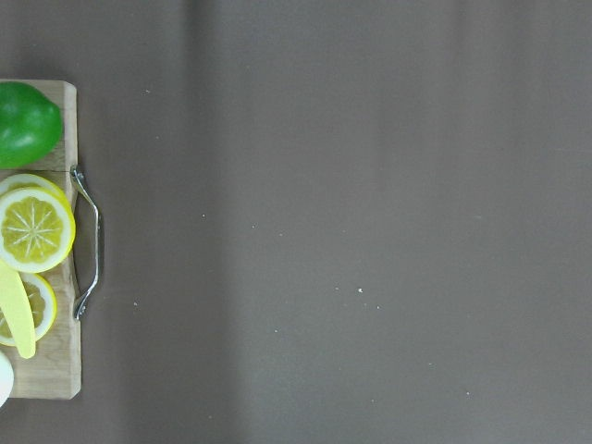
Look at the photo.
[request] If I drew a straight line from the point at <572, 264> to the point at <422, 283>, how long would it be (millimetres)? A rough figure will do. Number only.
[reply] 120
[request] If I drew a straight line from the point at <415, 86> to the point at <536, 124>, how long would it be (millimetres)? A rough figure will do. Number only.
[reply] 97
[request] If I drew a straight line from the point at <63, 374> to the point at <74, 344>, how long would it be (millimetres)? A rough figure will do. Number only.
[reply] 23
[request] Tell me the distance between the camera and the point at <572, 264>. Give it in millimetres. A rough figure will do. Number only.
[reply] 337
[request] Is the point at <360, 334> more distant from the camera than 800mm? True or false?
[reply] false
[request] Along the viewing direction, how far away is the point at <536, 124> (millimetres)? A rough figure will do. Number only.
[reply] 327
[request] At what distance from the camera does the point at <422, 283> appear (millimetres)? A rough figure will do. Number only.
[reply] 338
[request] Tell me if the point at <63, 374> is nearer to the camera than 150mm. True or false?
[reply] false
